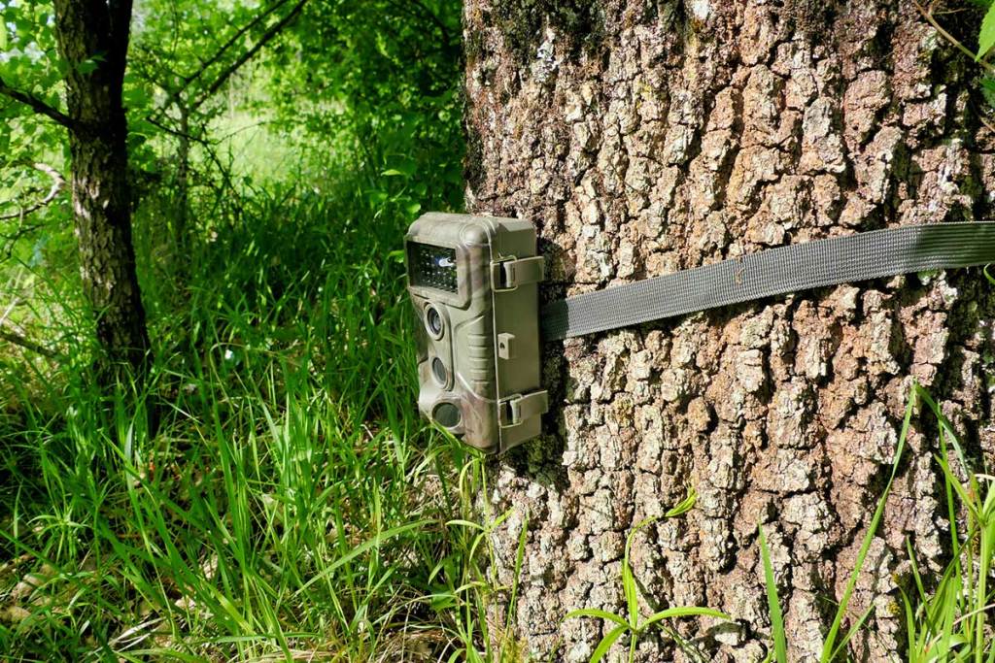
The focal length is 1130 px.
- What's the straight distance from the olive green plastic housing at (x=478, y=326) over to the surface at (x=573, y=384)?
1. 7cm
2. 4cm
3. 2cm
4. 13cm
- 1
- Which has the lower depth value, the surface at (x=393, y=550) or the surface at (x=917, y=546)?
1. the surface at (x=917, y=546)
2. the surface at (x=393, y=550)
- 1
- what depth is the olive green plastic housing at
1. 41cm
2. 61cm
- 2
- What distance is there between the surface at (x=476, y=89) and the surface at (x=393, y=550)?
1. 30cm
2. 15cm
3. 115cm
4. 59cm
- 1
